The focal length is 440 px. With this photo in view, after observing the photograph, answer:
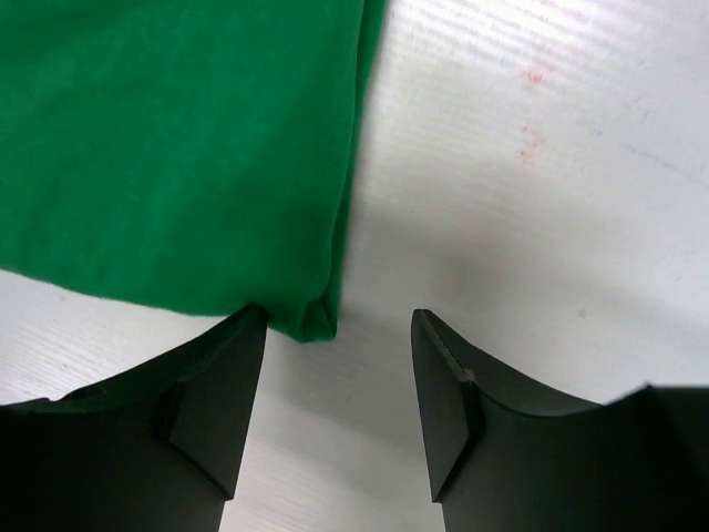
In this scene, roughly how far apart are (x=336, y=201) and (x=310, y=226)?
0.042ft

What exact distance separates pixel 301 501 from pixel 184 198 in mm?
145

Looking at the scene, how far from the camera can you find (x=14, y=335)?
0.203 m

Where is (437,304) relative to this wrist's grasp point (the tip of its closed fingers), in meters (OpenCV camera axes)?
(0.036, -0.005, 0.007)

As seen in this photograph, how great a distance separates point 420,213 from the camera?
14.7 cm

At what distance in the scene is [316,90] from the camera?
0.136 metres

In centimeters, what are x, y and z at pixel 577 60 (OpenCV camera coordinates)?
(6.4, -6.1, 12.4)

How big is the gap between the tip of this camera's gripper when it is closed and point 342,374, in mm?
34

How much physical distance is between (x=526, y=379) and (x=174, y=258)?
13.0 cm

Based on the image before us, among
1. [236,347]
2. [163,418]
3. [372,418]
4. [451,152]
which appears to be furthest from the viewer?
[372,418]

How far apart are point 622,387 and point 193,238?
163 mm

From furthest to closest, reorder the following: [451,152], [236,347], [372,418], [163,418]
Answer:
[372,418] → [451,152] → [236,347] → [163,418]

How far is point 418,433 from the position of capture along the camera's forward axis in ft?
0.577

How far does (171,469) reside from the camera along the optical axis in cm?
7.7

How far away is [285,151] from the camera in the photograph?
143mm

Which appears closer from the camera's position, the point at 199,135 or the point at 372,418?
the point at 199,135

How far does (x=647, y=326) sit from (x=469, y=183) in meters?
0.077

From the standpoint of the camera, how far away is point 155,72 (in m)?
0.143

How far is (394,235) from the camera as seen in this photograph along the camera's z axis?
0.151m

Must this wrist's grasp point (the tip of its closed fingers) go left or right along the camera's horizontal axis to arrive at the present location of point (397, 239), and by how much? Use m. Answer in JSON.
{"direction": "right", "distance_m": 0.021}

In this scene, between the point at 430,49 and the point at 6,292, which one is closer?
the point at 430,49

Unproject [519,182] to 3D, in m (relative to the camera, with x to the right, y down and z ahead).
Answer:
(0.052, -0.029, 0.138)

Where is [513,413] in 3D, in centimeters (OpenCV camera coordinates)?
(2.2, 2.0, 6.0)

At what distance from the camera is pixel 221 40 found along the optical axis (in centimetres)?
13.5

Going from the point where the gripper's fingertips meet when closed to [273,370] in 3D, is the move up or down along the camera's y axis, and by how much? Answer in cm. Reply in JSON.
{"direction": "down", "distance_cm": 2.4}

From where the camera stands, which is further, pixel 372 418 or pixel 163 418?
pixel 372 418
